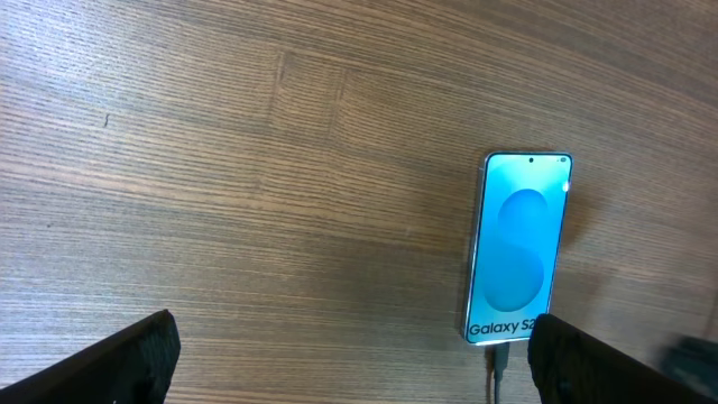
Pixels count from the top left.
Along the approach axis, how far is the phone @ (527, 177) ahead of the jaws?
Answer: About 163 millimetres.
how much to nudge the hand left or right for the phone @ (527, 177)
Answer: Right 117 millimetres.
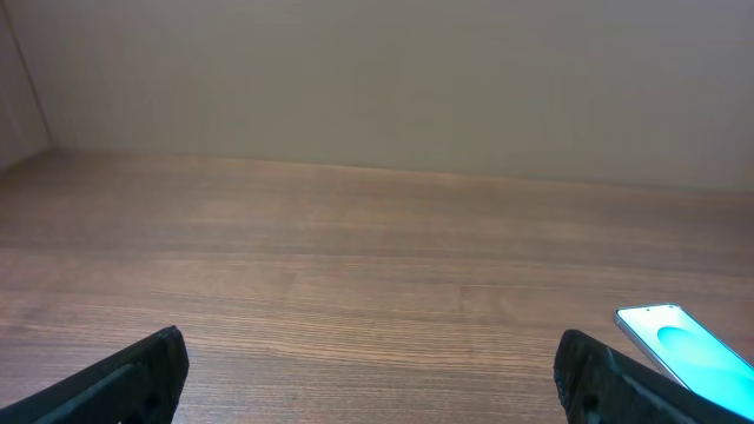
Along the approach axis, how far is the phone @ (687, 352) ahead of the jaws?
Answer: About 160 millimetres.
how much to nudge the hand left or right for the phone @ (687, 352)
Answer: Right 257 millimetres.
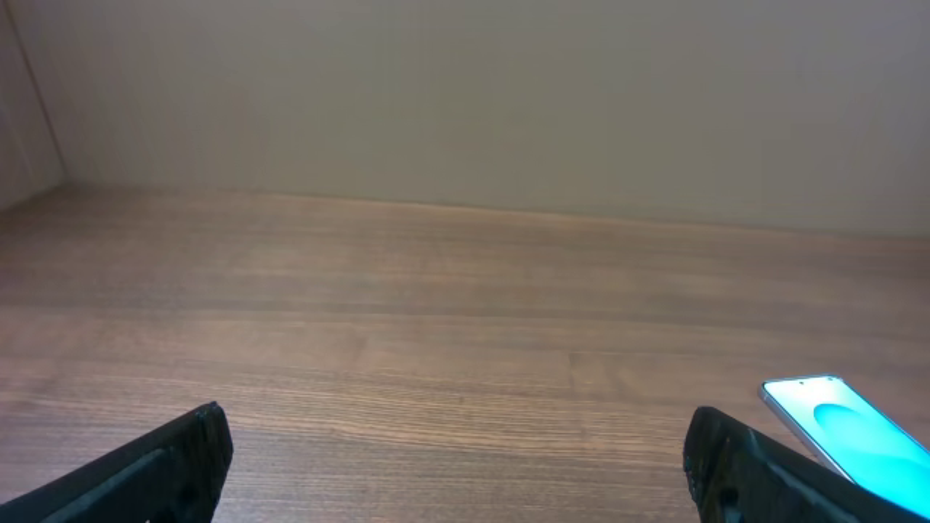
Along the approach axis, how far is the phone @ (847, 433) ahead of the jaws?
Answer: About 162 millimetres.
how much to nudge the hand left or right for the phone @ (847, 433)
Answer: Right 258 millimetres.
